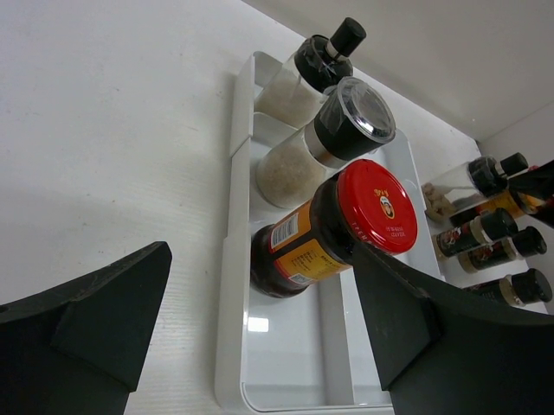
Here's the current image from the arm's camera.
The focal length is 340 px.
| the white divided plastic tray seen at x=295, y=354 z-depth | 0.291 m |
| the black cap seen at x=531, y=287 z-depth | 0.391 m |
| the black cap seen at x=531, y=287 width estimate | 0.038 m |
